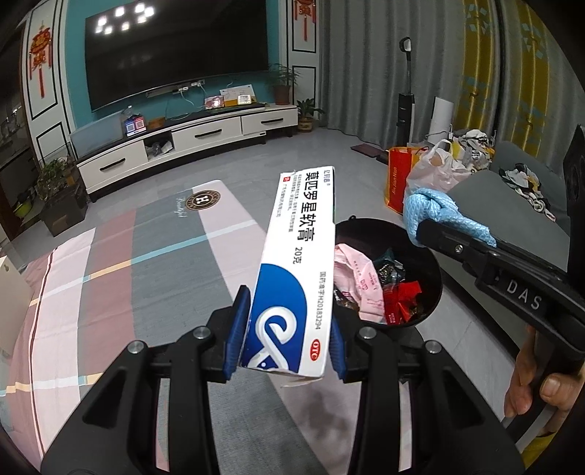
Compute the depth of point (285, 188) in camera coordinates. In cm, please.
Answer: 15.0 centimeters
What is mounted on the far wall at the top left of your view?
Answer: It is a large flat-screen TV.
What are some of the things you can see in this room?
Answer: A TV, a drawer cabinet, a table, a boxed item, cloths, bags and potted plants.
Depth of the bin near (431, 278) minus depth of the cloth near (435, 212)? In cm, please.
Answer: 19.2 centimeters
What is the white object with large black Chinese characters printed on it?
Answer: It is a long white box, apparently product packaging, held in your gripper.
